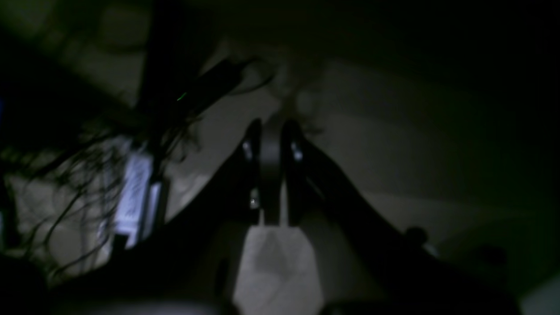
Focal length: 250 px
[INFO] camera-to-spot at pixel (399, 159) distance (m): 0.254
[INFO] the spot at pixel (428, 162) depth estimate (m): 0.257
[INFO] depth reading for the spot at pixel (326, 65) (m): 0.255
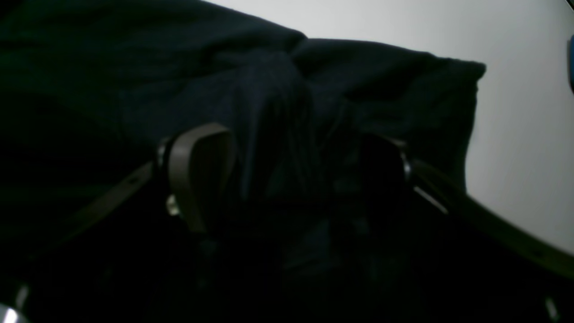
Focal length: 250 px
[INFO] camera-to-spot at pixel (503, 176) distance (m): 0.227
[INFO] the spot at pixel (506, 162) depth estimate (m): 0.230
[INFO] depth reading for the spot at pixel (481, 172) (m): 0.223
